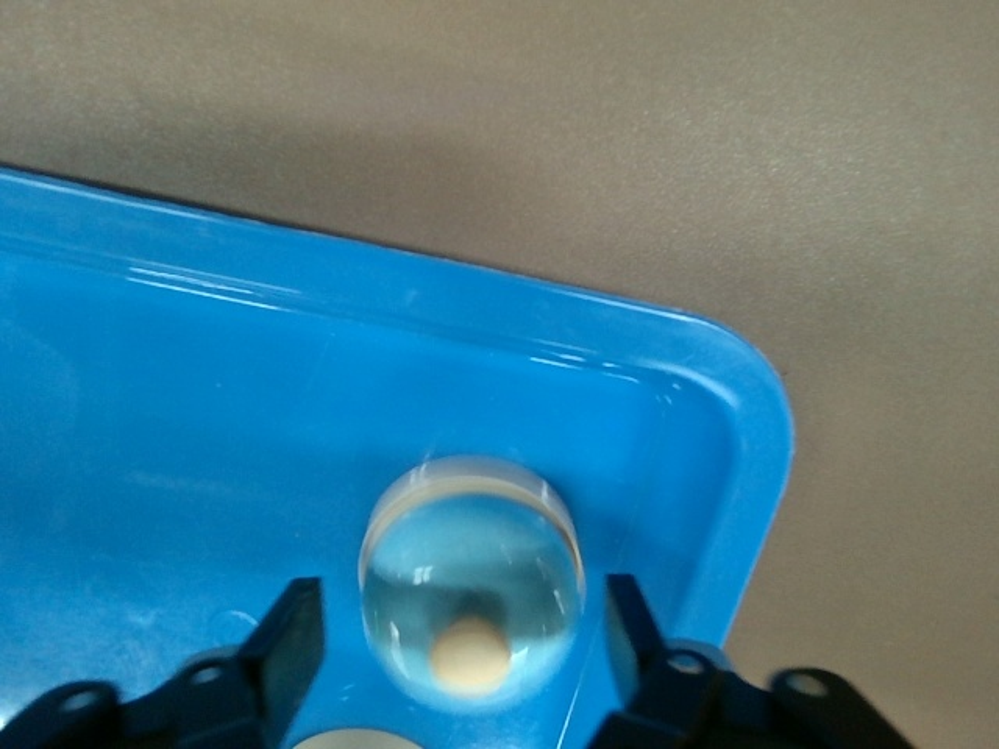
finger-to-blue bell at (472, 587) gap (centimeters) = 1.8
